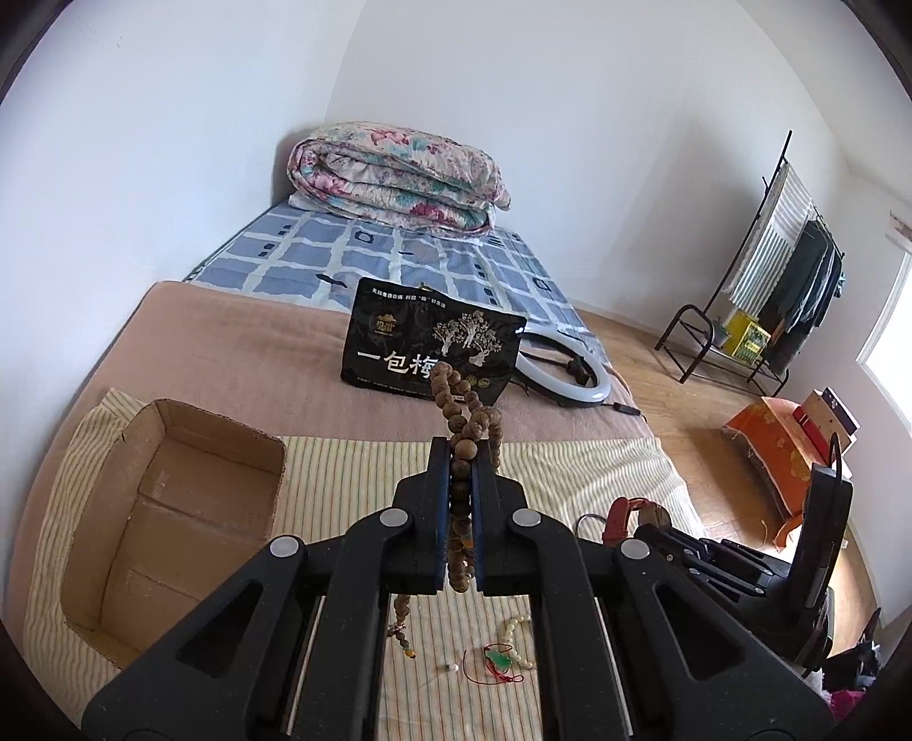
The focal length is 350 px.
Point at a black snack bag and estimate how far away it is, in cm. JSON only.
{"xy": [400, 328], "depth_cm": 45.5}
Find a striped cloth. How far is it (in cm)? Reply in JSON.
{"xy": [334, 482], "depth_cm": 35.1}
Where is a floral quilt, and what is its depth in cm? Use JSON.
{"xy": [394, 176], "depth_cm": 100.5}
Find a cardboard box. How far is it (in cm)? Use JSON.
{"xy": [182, 497], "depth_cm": 24.9}
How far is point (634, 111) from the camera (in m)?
1.281
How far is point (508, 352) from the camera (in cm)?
49.6
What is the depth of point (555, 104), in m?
1.269
